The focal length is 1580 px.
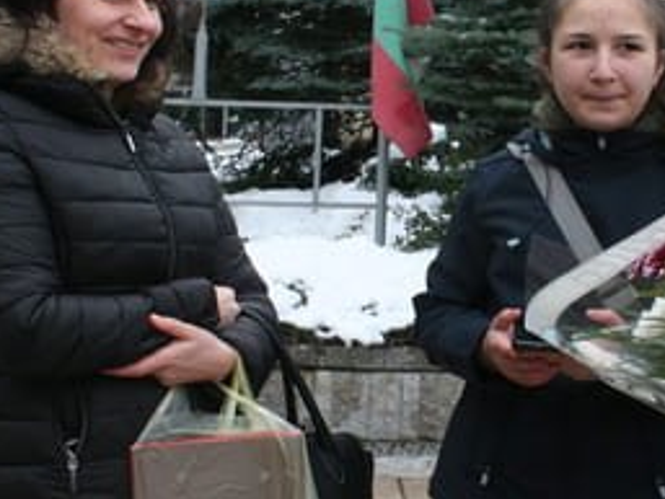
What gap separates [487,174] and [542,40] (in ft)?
0.91

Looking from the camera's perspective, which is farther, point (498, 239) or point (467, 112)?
point (467, 112)

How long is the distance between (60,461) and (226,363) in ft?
1.06

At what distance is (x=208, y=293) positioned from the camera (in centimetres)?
277

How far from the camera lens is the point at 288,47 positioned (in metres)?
14.7

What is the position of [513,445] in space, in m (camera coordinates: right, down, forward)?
(0.33, 0.35, 2.83)

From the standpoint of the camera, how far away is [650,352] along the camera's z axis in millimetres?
2139

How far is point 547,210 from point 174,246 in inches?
26.9

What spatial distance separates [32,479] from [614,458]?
1.00m

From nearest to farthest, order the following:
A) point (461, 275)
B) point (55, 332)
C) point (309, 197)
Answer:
point (55, 332) < point (461, 275) < point (309, 197)

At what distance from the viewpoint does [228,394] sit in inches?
107

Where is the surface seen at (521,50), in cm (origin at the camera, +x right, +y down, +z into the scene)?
(119, -126, 988)

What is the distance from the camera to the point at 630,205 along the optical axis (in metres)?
2.87

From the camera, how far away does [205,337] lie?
2667 mm

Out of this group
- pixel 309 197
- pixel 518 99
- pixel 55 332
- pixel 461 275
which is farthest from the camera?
pixel 309 197

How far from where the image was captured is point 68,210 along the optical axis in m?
2.59

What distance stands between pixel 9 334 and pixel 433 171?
27.5 feet

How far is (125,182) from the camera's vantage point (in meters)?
2.68

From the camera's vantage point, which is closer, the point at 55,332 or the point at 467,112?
the point at 55,332

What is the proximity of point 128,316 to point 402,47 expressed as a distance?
7932 mm

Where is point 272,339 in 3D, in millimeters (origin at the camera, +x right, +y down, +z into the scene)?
(-108, 165, 2913)

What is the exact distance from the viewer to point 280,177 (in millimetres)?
15407
